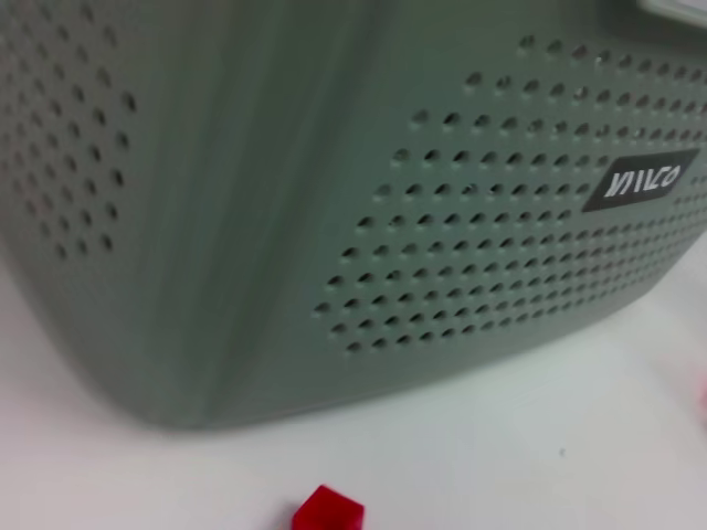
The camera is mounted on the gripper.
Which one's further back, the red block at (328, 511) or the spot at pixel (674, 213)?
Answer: It would be the spot at pixel (674, 213).
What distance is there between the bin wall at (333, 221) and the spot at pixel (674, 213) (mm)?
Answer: About 185 mm, straight-line.
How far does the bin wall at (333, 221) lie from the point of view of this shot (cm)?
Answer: 16.0 cm from the camera.
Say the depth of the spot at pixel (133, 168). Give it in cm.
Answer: The depth is 15.7 cm.
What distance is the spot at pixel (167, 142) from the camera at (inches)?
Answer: 5.8 in, roughly.
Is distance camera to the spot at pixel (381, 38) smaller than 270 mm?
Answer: Yes
